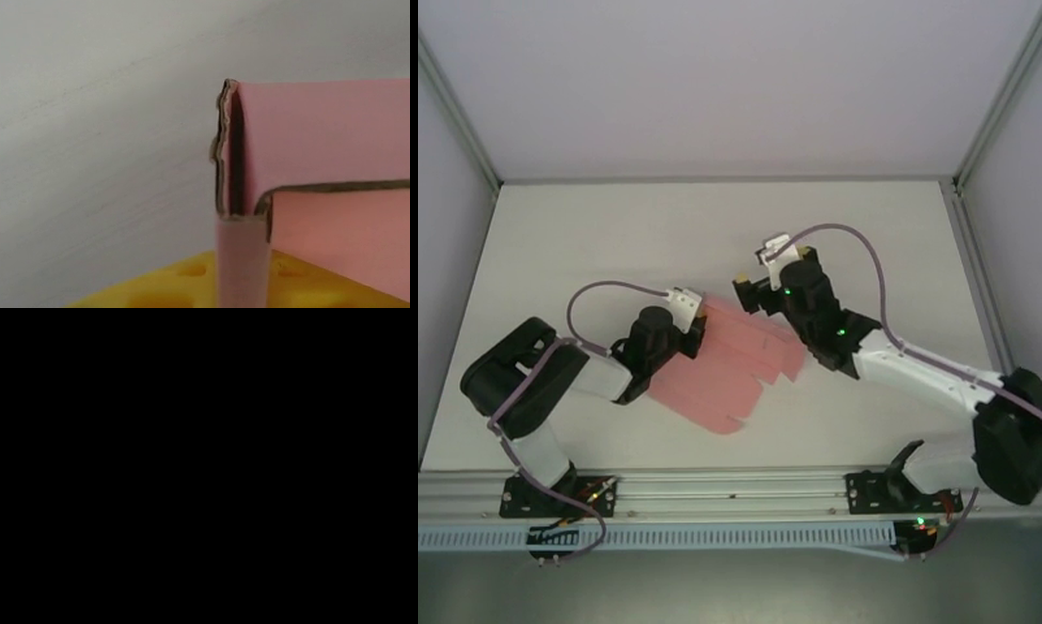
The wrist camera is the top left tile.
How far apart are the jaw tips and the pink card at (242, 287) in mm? about 35 millimeters
